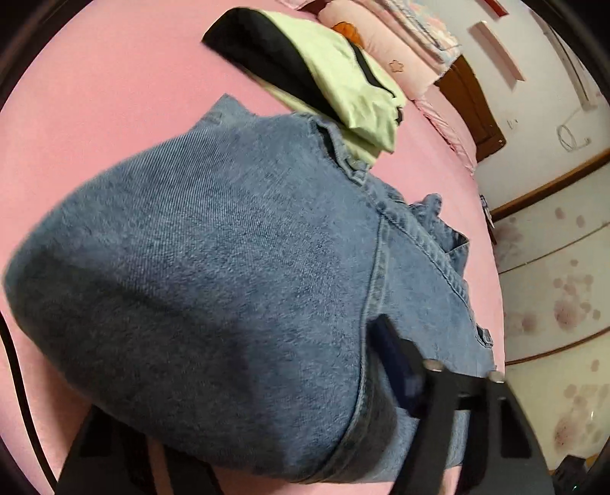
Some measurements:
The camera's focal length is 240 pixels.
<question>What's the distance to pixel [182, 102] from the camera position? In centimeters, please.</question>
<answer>about 13.1 centimeters</answer>
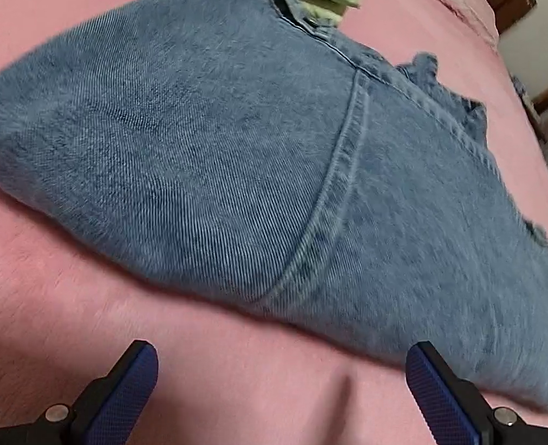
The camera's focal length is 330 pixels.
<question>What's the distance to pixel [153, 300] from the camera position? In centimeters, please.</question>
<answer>about 11.5 centimeters</answer>
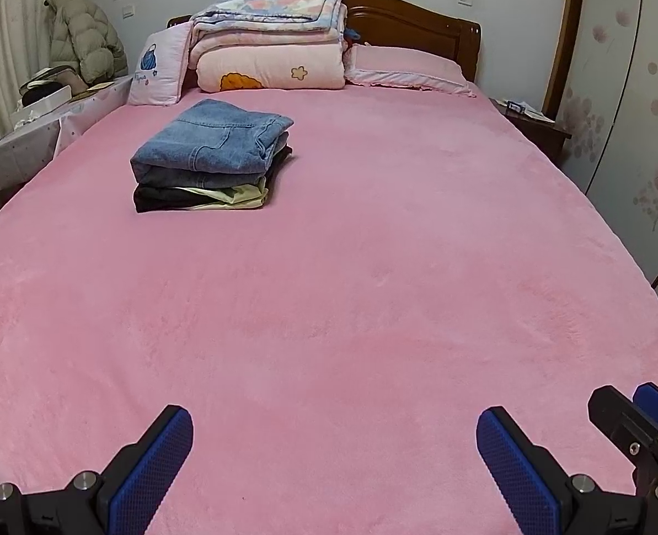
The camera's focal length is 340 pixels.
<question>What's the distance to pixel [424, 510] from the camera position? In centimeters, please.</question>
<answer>about 22.3 centimeters</answer>
